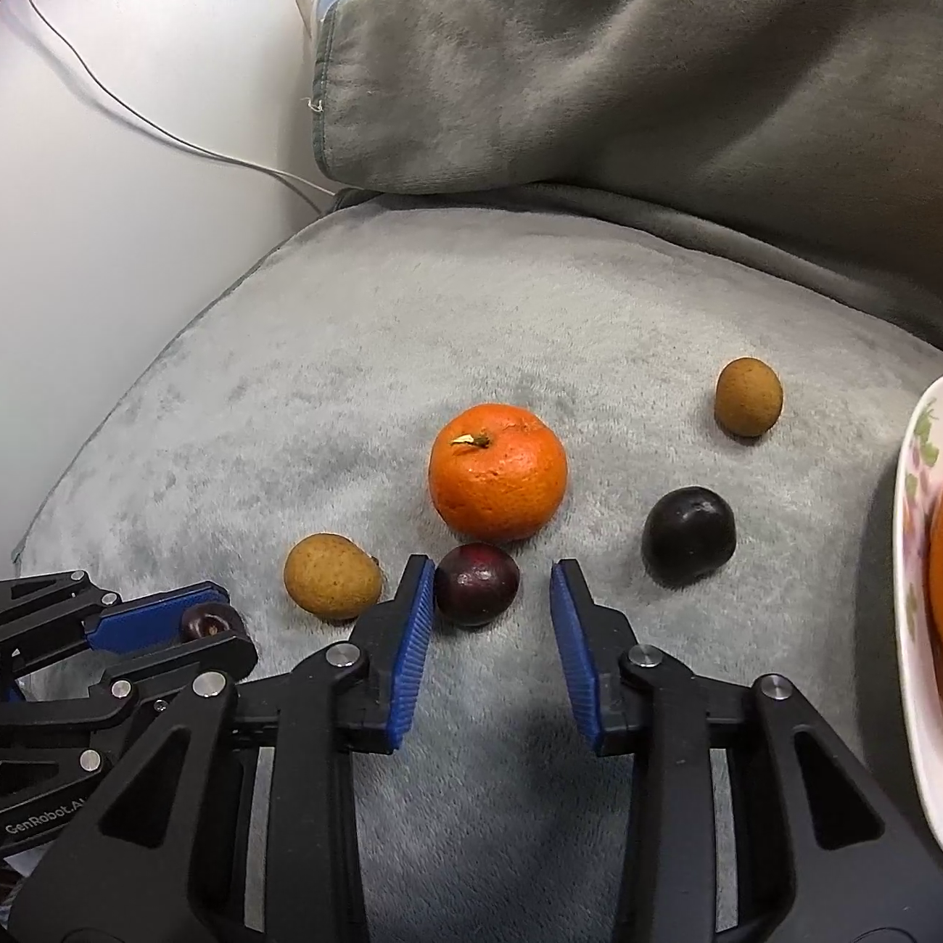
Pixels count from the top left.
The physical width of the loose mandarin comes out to 1.5 in.
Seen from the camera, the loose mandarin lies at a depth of 4.6 in.
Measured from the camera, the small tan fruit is 4.7 in away.
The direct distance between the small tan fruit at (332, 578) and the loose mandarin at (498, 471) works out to 2.2 in.
